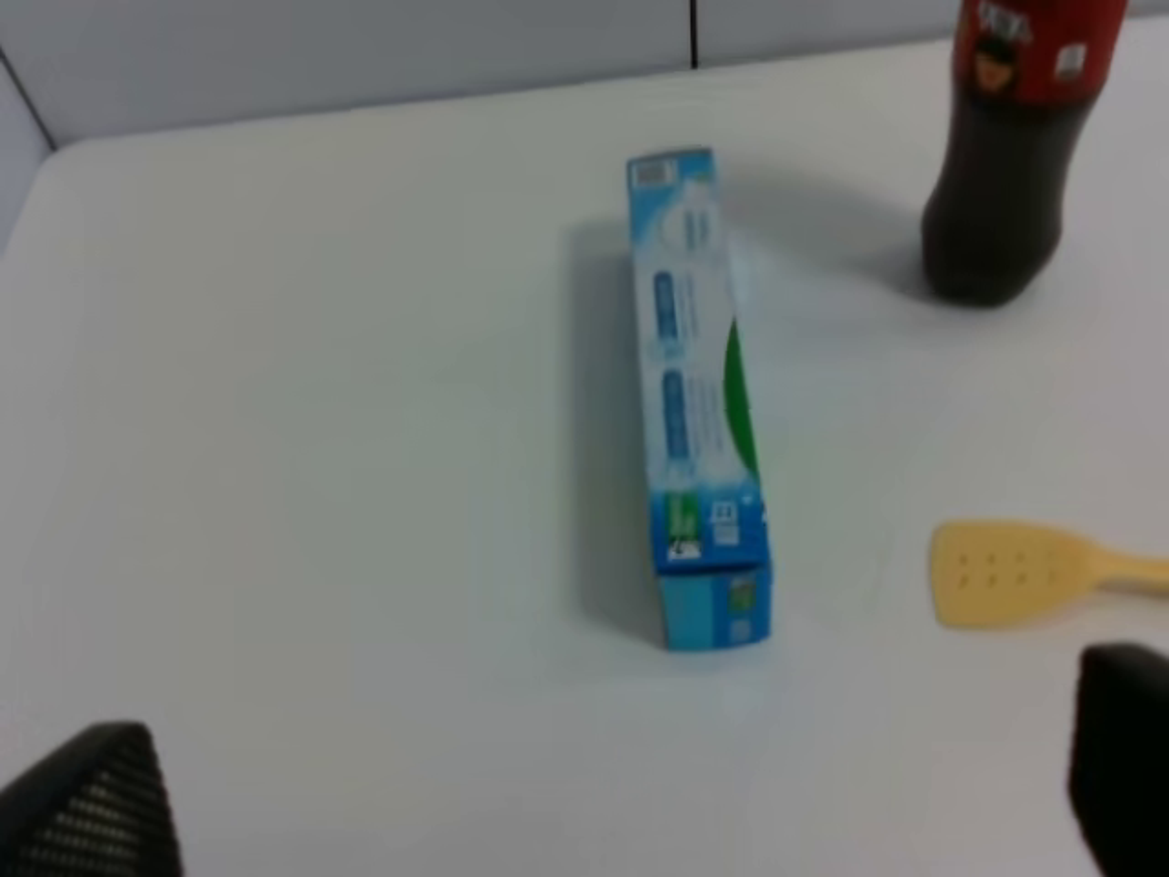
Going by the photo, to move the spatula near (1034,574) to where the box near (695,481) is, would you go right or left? left
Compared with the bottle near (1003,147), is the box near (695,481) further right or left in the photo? left
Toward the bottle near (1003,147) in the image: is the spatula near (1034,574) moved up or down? up
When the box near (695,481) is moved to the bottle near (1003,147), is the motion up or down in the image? up
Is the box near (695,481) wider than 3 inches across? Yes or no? no
